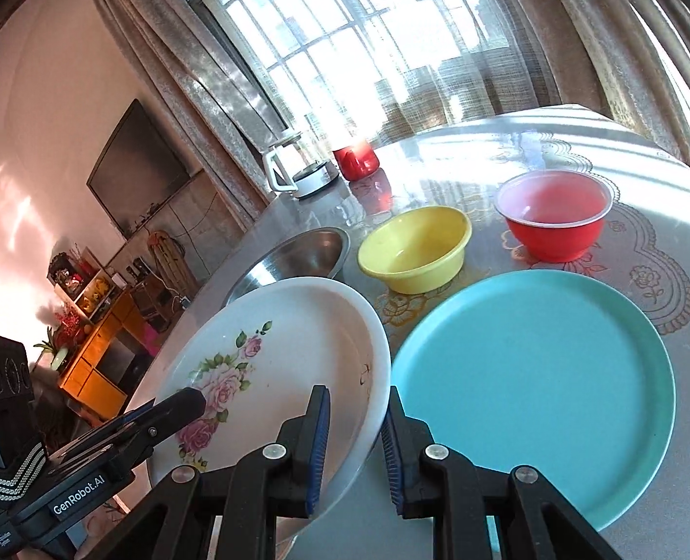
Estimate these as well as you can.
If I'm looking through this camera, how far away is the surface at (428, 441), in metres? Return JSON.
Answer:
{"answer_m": 0.078}
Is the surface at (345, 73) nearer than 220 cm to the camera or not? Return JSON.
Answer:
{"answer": true}
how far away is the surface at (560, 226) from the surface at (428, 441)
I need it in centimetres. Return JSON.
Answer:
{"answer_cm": 19.4}
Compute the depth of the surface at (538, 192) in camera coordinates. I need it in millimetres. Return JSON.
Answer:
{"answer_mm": 254}
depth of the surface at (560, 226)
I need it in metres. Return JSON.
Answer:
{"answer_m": 0.182}
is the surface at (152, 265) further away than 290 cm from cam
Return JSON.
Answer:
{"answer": false}
